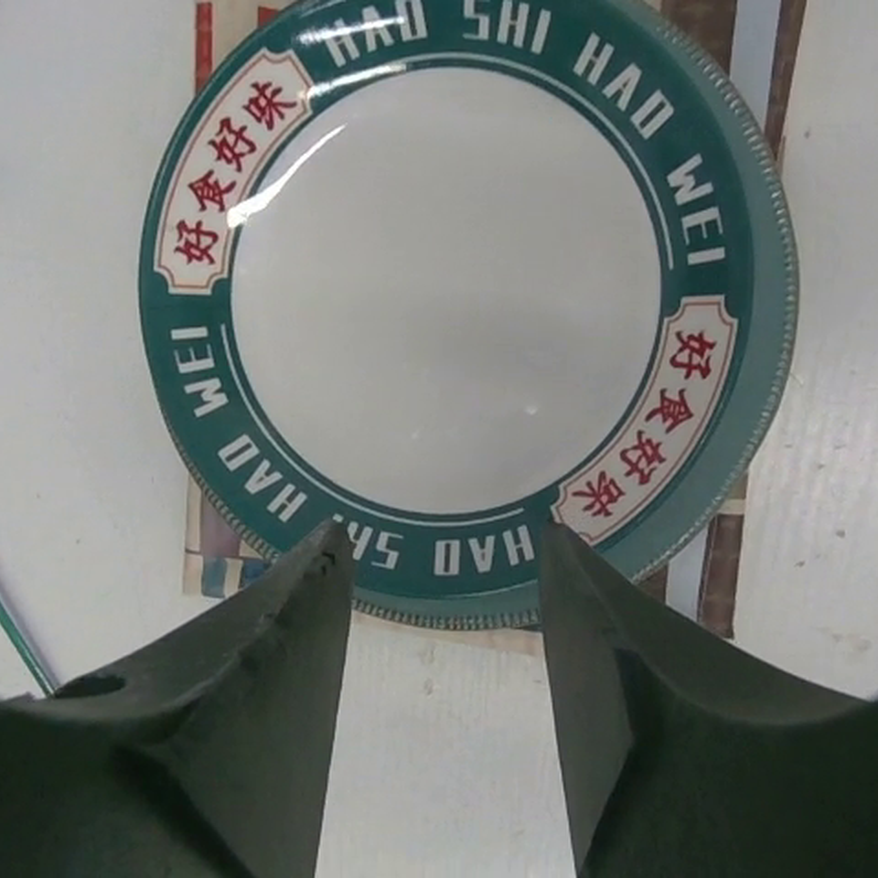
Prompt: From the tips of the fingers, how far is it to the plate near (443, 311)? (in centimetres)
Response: Distance is 14.0 cm.

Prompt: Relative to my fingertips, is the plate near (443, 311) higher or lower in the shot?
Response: In the shot, the plate near (443, 311) appears higher than the fingertips.

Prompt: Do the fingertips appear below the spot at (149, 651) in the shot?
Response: No.

